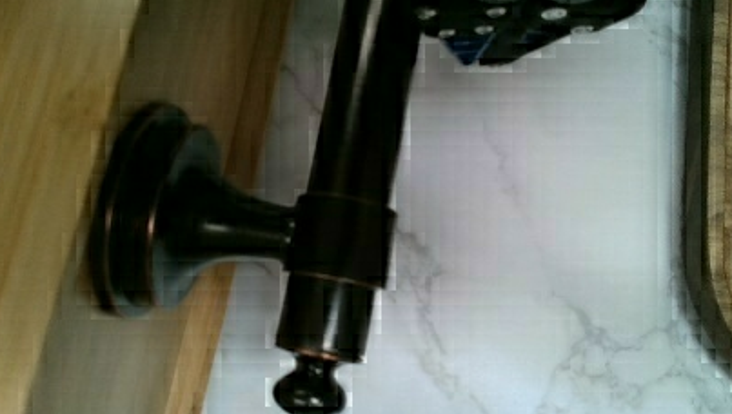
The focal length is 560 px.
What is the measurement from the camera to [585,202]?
22.8 cm

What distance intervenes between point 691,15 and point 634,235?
103 millimetres

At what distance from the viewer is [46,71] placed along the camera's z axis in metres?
0.095

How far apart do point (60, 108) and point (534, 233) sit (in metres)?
0.179

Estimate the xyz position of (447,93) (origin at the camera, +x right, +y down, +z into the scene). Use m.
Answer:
(0.034, -0.048, 0.235)

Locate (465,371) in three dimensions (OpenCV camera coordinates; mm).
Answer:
(38, 62, 214)

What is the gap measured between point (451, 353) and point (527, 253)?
0.050m

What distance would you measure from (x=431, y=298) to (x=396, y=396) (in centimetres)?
3.9

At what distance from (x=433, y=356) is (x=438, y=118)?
96mm

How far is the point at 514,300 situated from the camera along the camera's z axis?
220 millimetres

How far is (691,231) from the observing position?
219mm

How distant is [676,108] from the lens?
236mm

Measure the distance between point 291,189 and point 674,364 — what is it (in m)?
0.163

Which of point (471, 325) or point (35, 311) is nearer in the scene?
point (35, 311)

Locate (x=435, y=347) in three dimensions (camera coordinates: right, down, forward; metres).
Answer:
(0.026, 0.054, 0.215)

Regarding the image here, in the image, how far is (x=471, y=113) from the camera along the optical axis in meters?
0.234

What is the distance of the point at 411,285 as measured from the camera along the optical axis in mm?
220

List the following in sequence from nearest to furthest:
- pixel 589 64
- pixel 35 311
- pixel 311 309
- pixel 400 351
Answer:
pixel 35 311 → pixel 311 309 → pixel 400 351 → pixel 589 64

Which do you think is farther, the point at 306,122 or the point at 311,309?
the point at 306,122

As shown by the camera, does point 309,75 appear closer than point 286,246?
No

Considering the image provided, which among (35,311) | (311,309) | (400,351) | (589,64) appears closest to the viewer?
(35,311)

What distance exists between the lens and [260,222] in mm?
125

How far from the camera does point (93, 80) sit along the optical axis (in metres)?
0.096
